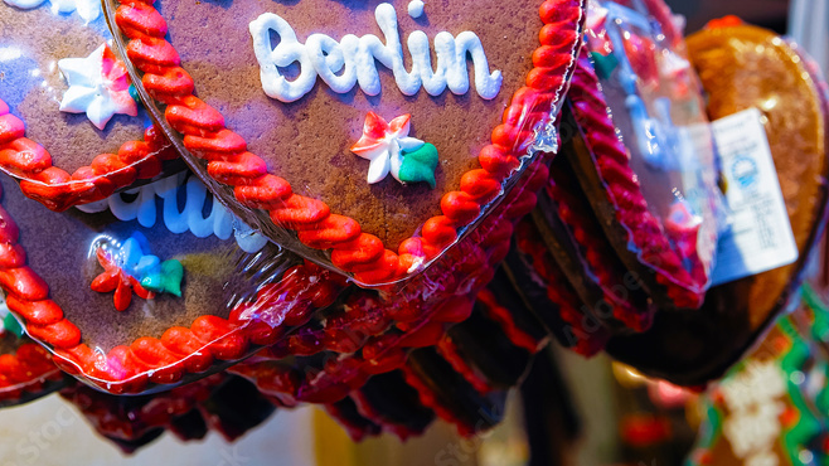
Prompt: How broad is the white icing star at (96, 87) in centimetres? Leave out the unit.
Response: 2.5

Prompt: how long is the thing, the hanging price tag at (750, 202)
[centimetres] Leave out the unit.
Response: 6.8

